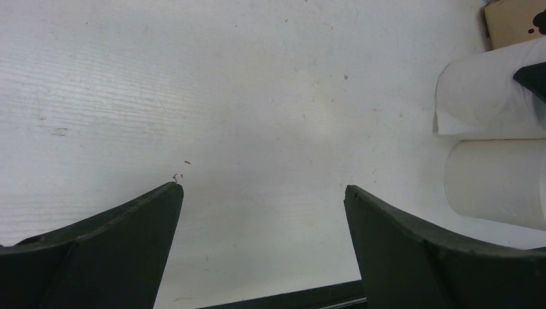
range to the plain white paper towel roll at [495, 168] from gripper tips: 0.315 metres
